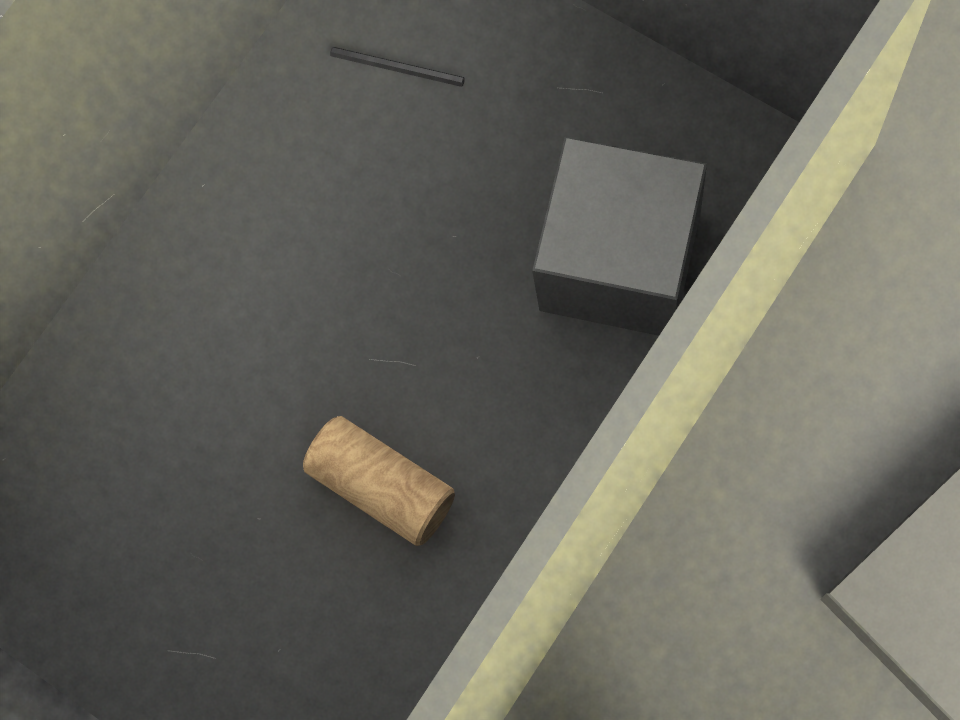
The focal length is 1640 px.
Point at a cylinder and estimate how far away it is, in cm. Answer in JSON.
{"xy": [378, 480], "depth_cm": 63.7}
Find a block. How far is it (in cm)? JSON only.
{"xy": [618, 235], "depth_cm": 62.4}
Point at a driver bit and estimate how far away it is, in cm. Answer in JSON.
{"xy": [397, 66], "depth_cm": 70.7}
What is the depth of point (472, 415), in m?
0.67
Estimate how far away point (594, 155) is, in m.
0.63
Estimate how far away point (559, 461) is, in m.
0.66
